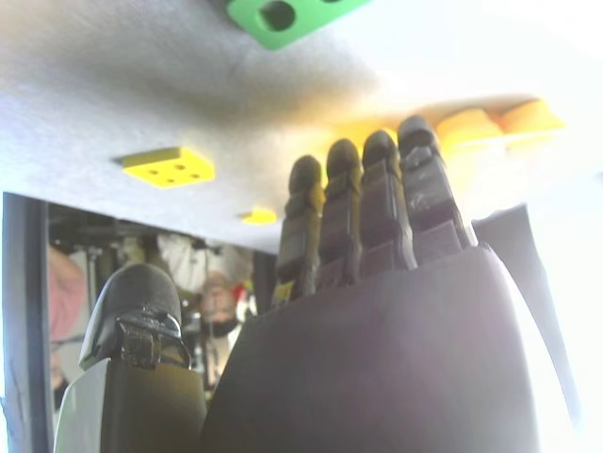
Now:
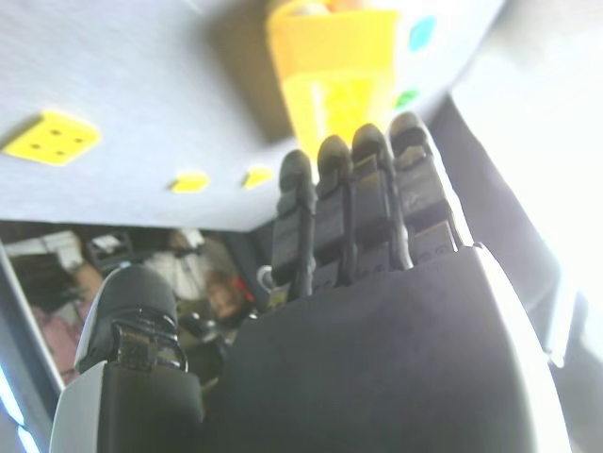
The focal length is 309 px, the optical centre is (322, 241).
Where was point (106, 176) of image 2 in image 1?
[193, 199]
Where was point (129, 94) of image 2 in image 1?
[264, 153]
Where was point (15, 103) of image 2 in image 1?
[159, 135]
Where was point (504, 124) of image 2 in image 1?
[565, 258]
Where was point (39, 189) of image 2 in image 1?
[126, 195]
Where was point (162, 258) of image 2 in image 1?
[176, 239]
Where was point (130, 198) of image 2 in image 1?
[199, 217]
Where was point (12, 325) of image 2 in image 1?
[28, 289]
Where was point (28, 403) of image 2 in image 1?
[14, 378]
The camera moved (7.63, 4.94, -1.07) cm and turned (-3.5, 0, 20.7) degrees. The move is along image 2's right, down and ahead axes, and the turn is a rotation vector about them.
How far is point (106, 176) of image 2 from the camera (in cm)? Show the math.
Same point in image 1: (193, 199)
Lens distortion: small
Without the rotation = (193, 199) rotated by (3.5, 0, -20.7) degrees = (182, 229)
Shift in x = 182 − 106 = 76 px
Pixels from centre = 182 − 322 = -140 px
Depth = (focal length × move right − pixels from centre × move ahead) ÷ shift = (309 × 7.63 − (-140) × (-1.07)) ÷ 76 = (2357.67 − 149.8) ÷ 76 = 2207.87 ÷ 76 = 29.1 cm
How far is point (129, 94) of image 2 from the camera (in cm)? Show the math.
Same point in image 1: (264, 153)
Lens distortion: small
Without the rotation = (264, 153) rotated by (3.5, 0, -20.7) degrees = (232, 160)
Shift in x = 232 − 129 = 103 px
Pixels from centre = 232 − 322 = -90 px
Depth = (focal length × move right − pixels from centre × move ahead) ÷ shift = (309 × 7.63 − (-90) × (-1.07)) ÷ 103 = (2357.67 − 96.3) ÷ 103 = 2261.37 ÷ 103 = 22.0 cm
